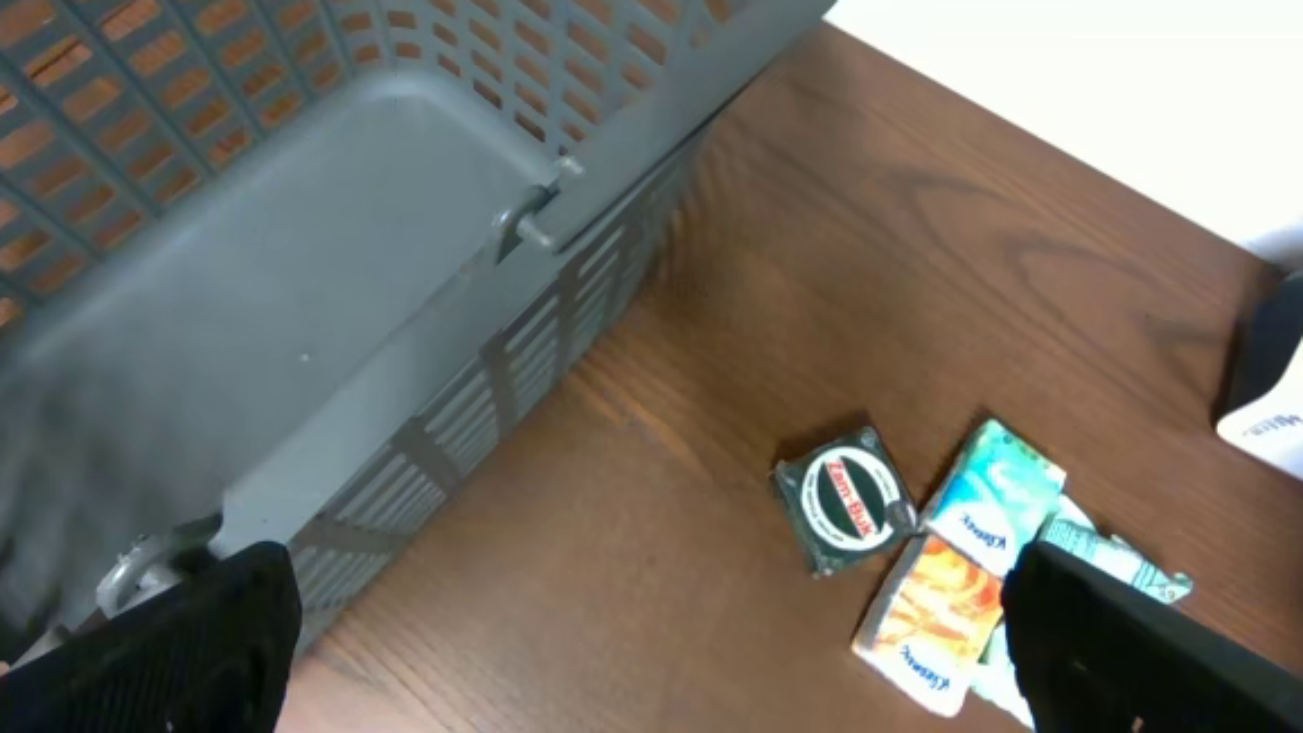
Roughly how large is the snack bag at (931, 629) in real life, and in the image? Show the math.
Actual span ≈ 7.3 cm
Edge pixels: (898, 686), (971, 564)
Span in the image = sqrt((971 - 898)^2 + (686 - 564)^2) = 142 px
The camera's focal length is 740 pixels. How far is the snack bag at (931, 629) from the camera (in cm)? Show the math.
Depth = focal length * actual span / span in the image = 740 * 7.3 / 142 = 38.0 cm
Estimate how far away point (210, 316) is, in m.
0.406
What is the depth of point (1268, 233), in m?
0.495
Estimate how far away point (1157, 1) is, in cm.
42.4
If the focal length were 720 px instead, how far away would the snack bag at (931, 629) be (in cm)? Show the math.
Depth = focal length * actual span / span in the image = 720 * 7.3 / 142 = 37.0 cm
